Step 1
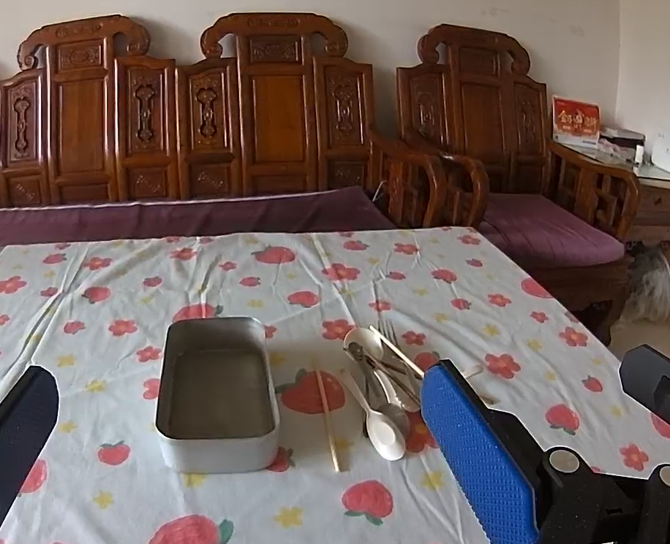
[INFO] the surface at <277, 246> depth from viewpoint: 893 millimetres
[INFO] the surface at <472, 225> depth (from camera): 1152 millimetres
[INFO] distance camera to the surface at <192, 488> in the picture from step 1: 385 millimetres
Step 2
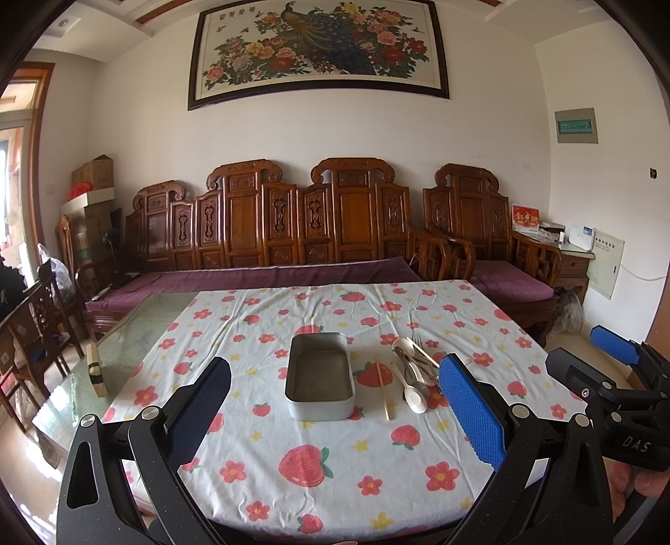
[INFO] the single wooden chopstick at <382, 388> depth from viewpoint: 478 millimetres
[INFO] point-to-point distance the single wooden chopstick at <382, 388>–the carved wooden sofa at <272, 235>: 1267 millimetres
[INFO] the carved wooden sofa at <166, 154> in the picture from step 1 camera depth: 1417 millimetres
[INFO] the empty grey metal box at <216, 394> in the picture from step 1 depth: 507 millimetres
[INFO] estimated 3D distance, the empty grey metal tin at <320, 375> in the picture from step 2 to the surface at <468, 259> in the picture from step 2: 856 millimetres
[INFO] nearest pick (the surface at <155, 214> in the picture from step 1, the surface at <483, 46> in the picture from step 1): the surface at <155, 214> in the picture from step 1
